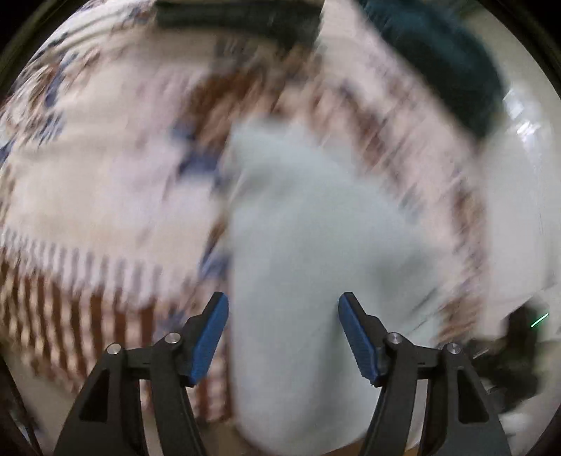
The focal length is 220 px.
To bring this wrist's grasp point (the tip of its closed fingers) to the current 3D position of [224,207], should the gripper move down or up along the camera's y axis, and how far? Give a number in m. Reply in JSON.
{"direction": "up", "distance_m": 0.065}

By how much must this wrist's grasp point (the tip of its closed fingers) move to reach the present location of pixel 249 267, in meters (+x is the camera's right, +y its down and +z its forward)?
(-0.033, -0.005, 0.079)

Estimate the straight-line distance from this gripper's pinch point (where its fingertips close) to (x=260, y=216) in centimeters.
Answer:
10.8

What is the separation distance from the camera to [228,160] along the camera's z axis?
215 millimetres

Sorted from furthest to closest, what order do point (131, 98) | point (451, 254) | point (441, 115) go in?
point (441, 115) → point (451, 254) → point (131, 98)

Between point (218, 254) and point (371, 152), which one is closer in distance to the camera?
point (218, 254)

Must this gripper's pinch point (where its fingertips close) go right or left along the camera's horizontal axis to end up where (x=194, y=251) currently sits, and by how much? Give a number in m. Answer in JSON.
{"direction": "left", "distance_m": 0.086}

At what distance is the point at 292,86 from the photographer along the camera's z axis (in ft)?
0.852

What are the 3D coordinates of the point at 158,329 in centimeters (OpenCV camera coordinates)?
(-12.4, 9.1, 17.2)

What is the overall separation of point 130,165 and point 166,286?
0.438 feet

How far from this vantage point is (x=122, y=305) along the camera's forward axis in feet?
0.534

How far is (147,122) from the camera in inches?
7.14

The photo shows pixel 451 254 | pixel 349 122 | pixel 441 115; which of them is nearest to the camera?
pixel 349 122

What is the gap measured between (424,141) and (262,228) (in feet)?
1.465

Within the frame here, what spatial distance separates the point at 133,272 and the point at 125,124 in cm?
16.7

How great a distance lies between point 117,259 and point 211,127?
0.176m

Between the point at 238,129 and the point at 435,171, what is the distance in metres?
0.437

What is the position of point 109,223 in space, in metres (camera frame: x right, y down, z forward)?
(-0.176, -0.015, 0.165)

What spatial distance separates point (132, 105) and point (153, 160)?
0.092 metres

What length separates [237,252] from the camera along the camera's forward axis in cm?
20.9

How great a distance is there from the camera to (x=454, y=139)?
485mm

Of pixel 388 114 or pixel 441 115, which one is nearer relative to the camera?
pixel 388 114

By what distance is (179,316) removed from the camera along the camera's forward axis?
0.597ft

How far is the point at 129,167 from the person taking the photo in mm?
175

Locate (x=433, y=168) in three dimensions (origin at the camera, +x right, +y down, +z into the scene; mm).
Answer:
(347, -160, 382)

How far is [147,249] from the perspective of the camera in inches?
7.04
